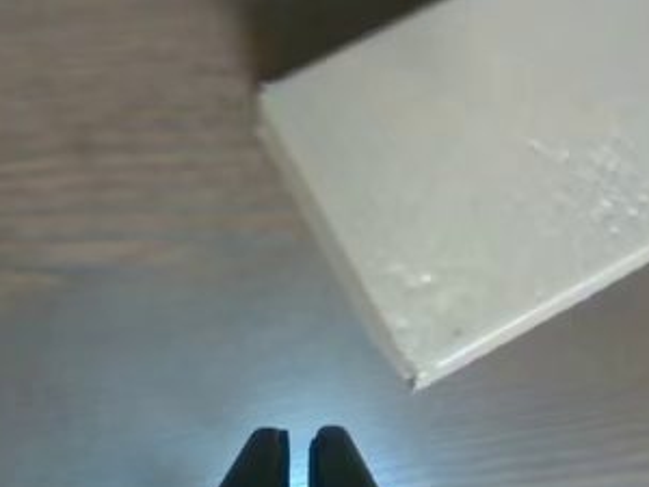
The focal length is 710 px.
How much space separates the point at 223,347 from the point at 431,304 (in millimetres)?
160

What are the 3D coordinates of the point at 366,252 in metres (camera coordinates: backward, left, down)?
(-0.284, -0.016, 0.003)

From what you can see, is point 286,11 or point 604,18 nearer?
point 604,18

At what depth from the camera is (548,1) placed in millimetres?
312

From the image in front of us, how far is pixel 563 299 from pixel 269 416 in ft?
0.626

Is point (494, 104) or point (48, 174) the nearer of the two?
point (494, 104)

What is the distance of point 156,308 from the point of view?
39.3cm

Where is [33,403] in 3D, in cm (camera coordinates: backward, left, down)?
(-38.5, 16.1, 8.9)

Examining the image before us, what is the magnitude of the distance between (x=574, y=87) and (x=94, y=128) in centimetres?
25.2

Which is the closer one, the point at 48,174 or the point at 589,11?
the point at 589,11

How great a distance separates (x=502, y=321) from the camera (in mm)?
275

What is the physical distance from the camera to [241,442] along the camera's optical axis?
1.313ft

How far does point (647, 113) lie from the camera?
29.7 centimetres

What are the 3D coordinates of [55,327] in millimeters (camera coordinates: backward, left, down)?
(-386, 150, 47)

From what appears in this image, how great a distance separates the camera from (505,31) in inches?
12.16

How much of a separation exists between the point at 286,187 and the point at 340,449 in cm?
32.2

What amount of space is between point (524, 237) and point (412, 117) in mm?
68

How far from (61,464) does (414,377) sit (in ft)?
0.731

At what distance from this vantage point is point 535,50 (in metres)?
0.307

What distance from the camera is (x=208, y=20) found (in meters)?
0.395

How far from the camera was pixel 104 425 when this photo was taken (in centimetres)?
39.1
